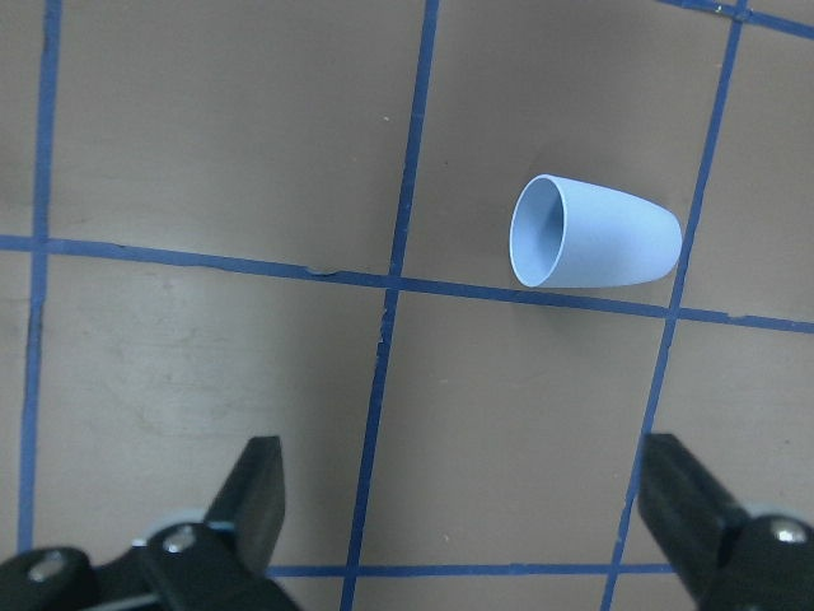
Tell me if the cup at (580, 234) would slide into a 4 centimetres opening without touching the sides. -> No.
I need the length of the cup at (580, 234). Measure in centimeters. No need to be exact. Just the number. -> 12
